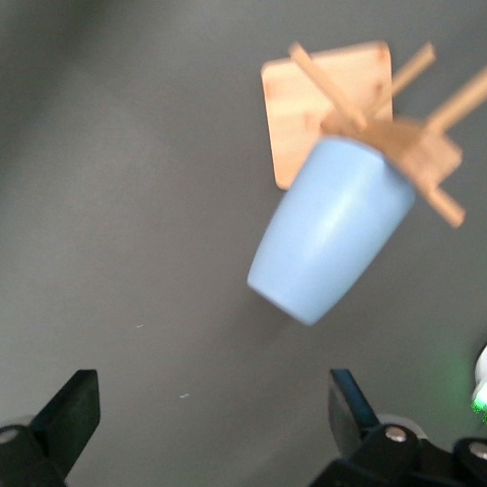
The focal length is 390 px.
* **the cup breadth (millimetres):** 69
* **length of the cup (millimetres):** 110
